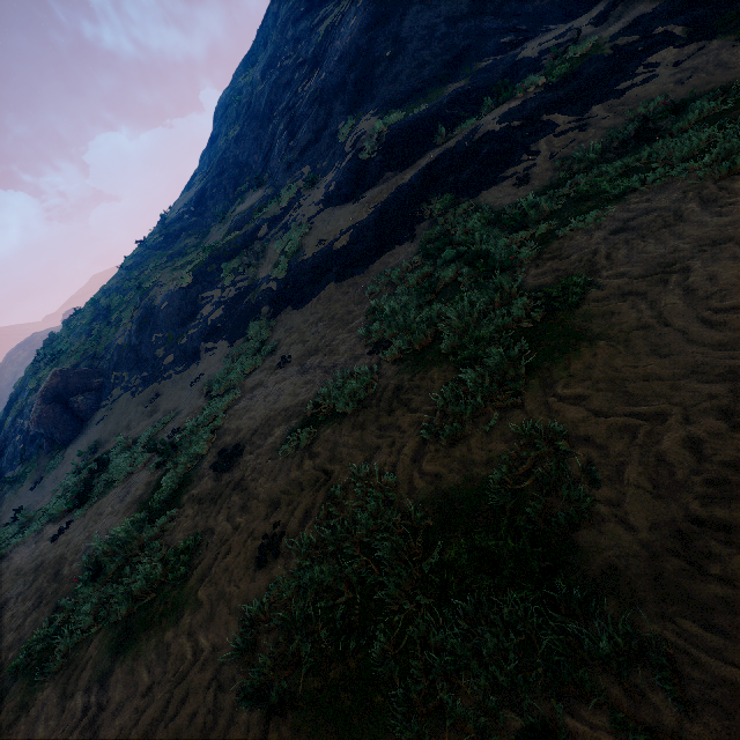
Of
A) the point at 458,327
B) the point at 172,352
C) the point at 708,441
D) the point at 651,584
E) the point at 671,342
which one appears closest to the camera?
the point at 651,584

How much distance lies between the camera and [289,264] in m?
12.9

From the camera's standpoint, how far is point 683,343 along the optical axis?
2949 millimetres

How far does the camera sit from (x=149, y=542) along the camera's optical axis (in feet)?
17.3

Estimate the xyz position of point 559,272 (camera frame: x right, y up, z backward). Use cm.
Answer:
(256, 132, -501)

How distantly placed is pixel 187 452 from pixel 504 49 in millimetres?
16026

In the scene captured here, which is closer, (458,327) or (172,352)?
(458,327)

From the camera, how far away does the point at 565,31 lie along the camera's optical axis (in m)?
11.2

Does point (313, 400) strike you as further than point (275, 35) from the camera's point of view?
No

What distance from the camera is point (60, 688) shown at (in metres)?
4.04

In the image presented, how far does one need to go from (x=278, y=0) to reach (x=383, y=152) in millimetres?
30598

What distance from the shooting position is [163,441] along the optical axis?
869cm

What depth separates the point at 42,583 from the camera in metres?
6.86

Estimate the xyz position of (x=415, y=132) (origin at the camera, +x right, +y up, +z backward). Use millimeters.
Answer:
(1517, 7892, -12289)

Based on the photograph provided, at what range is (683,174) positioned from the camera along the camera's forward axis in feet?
16.6

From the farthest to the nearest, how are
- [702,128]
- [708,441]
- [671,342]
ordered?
1. [702,128]
2. [671,342]
3. [708,441]

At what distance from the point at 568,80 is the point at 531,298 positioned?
8364 millimetres

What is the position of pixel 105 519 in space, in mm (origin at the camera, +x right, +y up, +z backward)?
(-5392, -3056, -7551)

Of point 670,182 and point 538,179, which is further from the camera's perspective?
point 538,179

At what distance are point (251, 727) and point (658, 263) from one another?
17.9 feet

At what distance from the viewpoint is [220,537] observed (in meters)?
4.60

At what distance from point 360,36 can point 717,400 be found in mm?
20319

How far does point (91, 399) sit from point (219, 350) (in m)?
8.66
